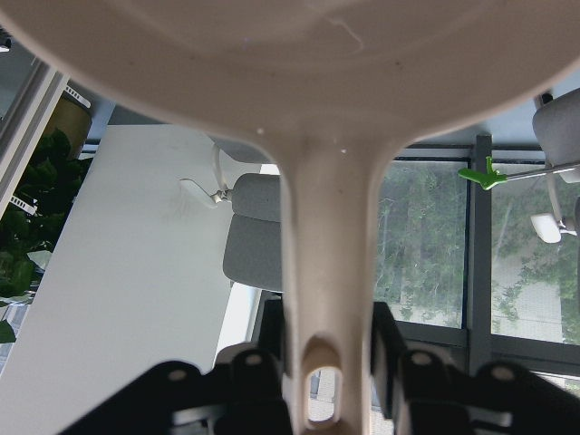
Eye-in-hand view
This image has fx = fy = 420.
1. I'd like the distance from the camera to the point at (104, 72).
4.7 inches
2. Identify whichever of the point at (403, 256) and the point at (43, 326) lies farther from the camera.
the point at (403, 256)
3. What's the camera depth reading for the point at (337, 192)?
5.2 inches
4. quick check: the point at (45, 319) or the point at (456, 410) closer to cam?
the point at (456, 410)
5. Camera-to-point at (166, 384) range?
3.8 inches
